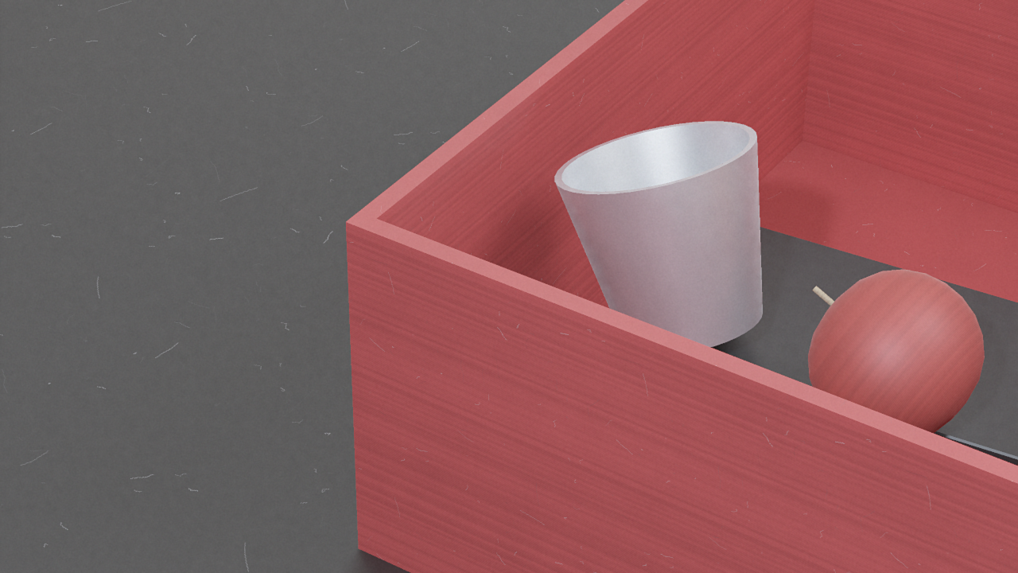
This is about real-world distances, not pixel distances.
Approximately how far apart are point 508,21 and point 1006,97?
320mm

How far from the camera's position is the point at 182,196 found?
1.29 m

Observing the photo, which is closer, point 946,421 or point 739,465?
point 739,465

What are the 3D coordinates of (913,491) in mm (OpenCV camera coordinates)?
(142, 72, 878)

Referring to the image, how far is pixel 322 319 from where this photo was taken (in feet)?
3.96

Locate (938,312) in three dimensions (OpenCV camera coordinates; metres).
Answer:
(0.168, 0.010, 0.977)

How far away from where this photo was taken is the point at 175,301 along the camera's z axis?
1218 millimetres

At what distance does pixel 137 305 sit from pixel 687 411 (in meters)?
0.39

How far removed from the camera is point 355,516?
109.0 centimetres

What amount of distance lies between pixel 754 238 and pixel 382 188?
12.65 inches

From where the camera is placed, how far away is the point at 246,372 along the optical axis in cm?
117.2

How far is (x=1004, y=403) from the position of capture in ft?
3.43

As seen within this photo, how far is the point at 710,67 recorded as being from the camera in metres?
1.20

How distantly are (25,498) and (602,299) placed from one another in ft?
0.93

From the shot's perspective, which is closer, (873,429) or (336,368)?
(873,429)

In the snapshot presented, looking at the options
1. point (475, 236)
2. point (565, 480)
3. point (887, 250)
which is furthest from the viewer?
point (887, 250)

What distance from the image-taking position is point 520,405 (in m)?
0.97
